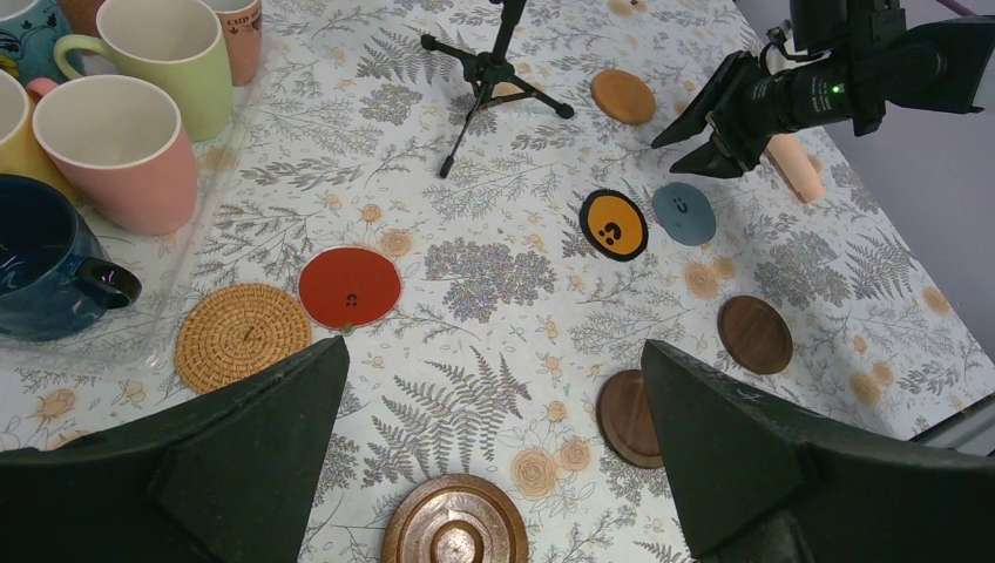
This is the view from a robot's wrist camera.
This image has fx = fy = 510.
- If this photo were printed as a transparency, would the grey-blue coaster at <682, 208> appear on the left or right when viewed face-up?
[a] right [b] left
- a
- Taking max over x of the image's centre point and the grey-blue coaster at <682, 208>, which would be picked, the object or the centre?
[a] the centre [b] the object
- b
